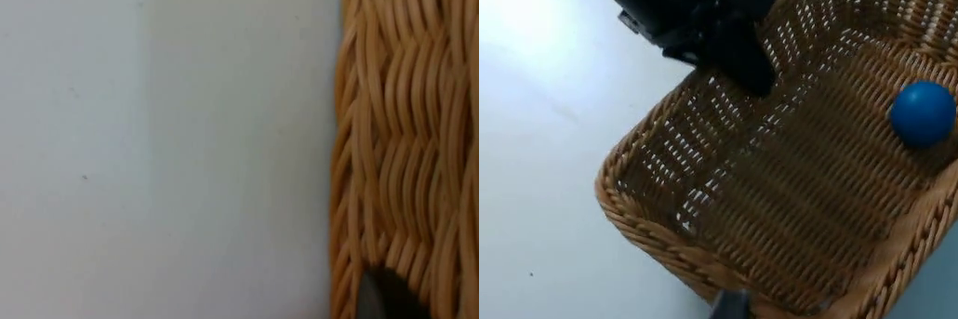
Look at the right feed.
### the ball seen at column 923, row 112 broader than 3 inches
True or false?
False

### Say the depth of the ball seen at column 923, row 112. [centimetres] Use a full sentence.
The camera sees the ball seen at column 923, row 112 at a depth of 41.1 centimetres.

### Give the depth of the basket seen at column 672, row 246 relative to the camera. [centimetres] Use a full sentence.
Along the camera's viewing axis, the basket seen at column 672, row 246 is 31.2 centimetres out.

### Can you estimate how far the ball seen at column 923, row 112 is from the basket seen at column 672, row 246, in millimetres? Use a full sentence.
The direct distance between the basket seen at column 672, row 246 and the ball seen at column 923, row 112 works out to 212 millimetres.

